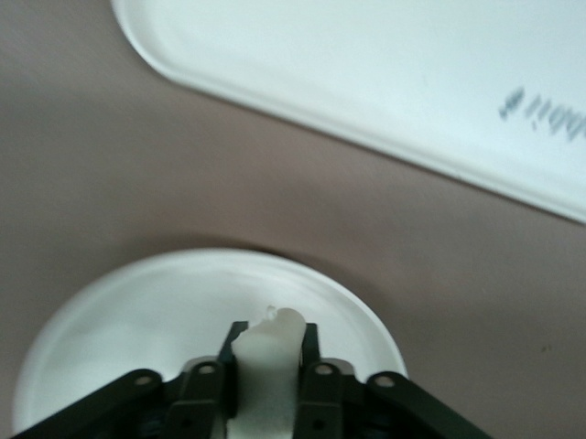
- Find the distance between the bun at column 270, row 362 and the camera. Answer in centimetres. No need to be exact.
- Roughly 12 centimetres from the viewpoint.
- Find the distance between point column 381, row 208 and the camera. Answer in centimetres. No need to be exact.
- Roughly 19 centimetres from the viewpoint.
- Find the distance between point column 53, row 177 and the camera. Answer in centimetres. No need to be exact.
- Roughly 17 centimetres from the viewpoint.
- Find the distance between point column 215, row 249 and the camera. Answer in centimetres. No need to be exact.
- Roughly 18 centimetres from the viewpoint.
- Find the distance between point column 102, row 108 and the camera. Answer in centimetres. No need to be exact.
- Roughly 16 centimetres from the viewpoint.
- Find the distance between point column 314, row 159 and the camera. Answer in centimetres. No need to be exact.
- Roughly 18 centimetres from the viewpoint.
